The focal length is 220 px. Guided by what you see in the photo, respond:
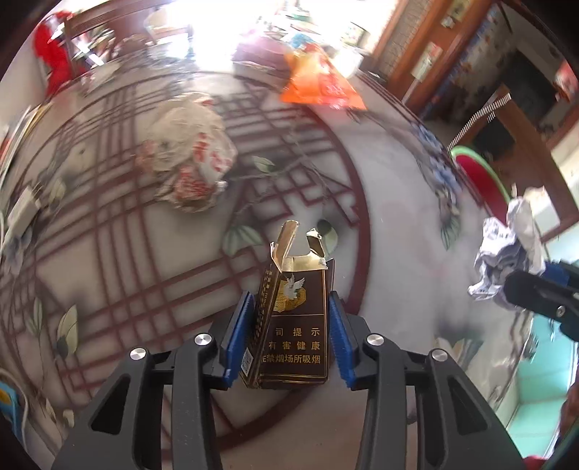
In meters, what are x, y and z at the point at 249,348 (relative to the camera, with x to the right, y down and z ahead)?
(-0.021, 0.055, 0.106)

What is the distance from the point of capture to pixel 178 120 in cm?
10.9

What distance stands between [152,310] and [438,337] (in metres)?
0.221

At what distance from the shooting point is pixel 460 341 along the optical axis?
0.498ft

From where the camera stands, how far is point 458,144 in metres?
0.456

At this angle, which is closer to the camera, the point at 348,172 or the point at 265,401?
the point at 265,401

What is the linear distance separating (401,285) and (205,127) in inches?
7.15

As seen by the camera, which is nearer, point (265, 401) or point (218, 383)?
point (218, 383)

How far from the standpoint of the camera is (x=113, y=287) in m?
0.113

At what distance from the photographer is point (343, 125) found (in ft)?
0.751

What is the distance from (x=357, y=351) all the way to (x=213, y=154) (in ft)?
0.419

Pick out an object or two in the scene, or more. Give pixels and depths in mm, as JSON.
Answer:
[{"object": "dark brown cigarette box", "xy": [293, 321], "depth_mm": 107}]

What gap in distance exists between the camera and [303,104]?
0.760 ft

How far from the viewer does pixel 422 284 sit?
0.544 ft

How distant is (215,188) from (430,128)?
278.7 centimetres

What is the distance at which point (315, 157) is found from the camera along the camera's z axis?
19.4 cm

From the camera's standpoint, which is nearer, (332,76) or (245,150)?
(245,150)

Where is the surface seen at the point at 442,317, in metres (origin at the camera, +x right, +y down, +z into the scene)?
(0.136, 0.066, 0.157)
